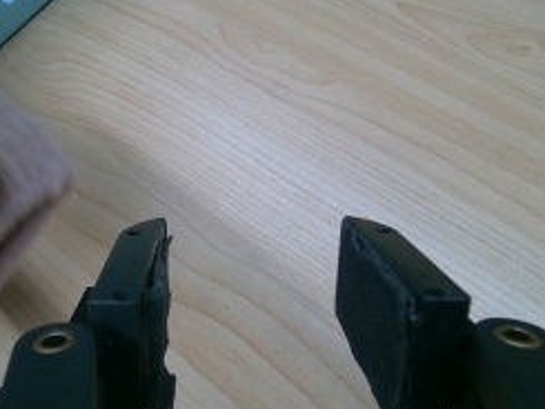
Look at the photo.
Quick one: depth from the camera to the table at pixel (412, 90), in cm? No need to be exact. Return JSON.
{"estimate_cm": 23}
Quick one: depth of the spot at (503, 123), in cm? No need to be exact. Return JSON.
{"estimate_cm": 22}
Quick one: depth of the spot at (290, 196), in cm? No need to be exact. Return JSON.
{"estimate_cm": 21}
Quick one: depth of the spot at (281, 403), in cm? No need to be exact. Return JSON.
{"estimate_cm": 17}
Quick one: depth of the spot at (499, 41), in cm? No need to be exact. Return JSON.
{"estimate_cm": 24}
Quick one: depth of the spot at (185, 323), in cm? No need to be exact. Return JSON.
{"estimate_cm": 18}
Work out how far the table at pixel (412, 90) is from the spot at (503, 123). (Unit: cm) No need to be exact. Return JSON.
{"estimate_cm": 4}
